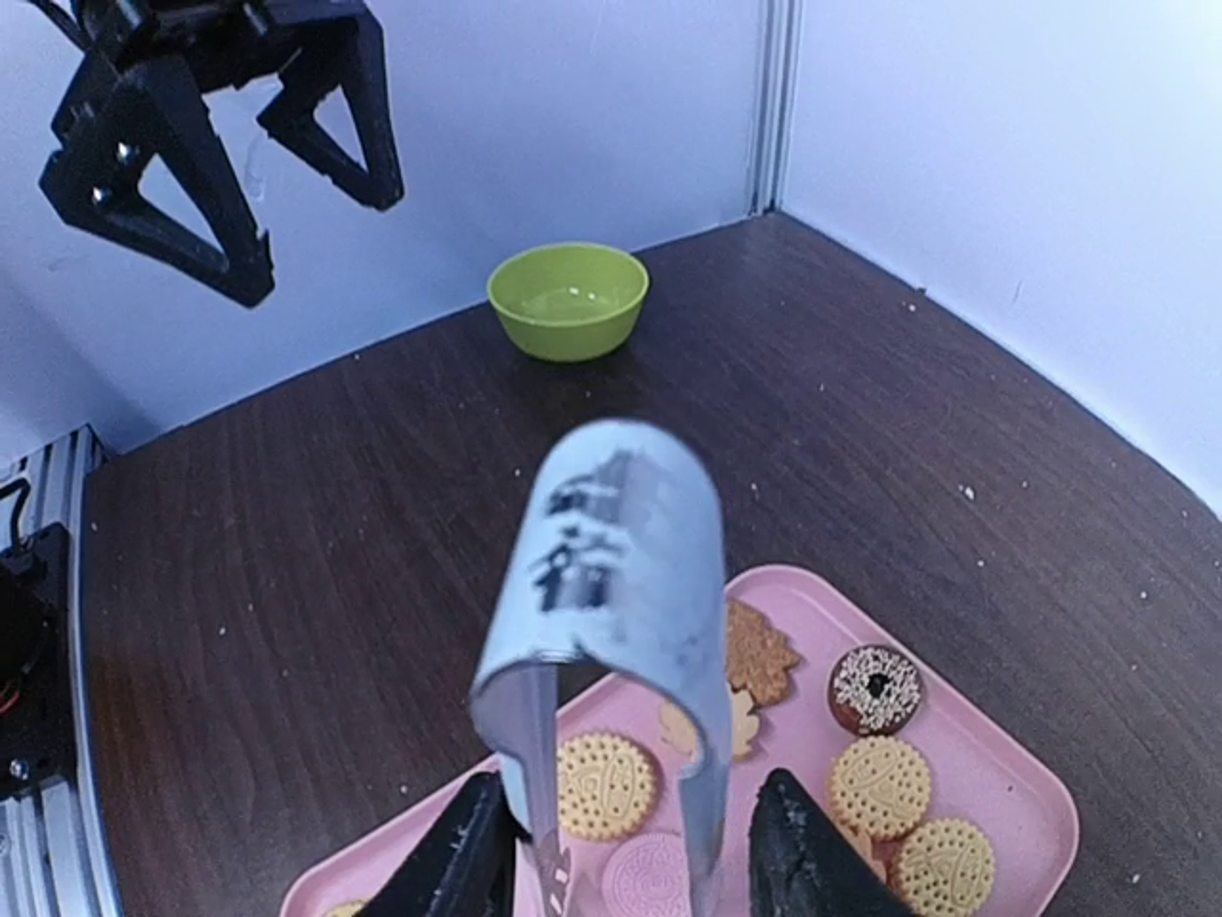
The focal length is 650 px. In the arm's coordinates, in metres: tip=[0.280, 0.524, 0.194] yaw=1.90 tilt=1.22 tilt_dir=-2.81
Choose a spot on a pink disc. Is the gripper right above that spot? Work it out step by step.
Pink disc: pixel (646, 870)
Where the gripper would land: (633, 912)
Gap right in the image ≈ 0.006 m
Gap up in the image ≈ 0.017 m
Image right, in the arm's axes = (cos(yaw), sin(yaw)) = (cos(1.90), sin(1.90)) = (-0.323, 0.946)
Image up, in the arm's axes = (-sin(yaw), cos(yaw)) = (-0.946, -0.323)
Move = gap right × image right + gap up × image up = 0.006 × (-0.323, 0.946) + 0.017 × (-0.946, -0.323) = (-0.018, 0.000) m
New position = tip + move = (0.280, 0.524) + (-0.018, 0.000) = (0.262, 0.524) m
Length of the move = √((-0.018)² + 0.000²) = 0.018 m
Lined up (within 0.02 m)? 0.018 < 0.02, so yes
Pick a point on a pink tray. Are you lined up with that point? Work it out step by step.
Pink tray: pixel (990, 782)
Where the gripper would land: (633, 912)
Gap right in the image ≈ 0.167 m
Gap up in the image ≈ 0.039 m
Image right, in the arm's axes = (cos(yaw), sin(yaw)) = (cos(1.90), sin(1.90)) = (-0.323, 0.946)
Image up, in the arm's axes = (-sin(yaw), cos(yaw)) = (-0.946, -0.323)
Move = gap right × image right + gap up × image up = 0.167 × (-0.323, 0.946) + 0.039 × (-0.946, -0.323) = (-0.091, 0.145) m
New position = tip + move = (0.280, 0.524) + (-0.091, 0.145) = (0.189, 0.669) m
Length of the move = √((-0.091)² + 0.145²) = 0.171 m
Lined up (within 0.02 m)? 0.171 ≥ 0.02, so no
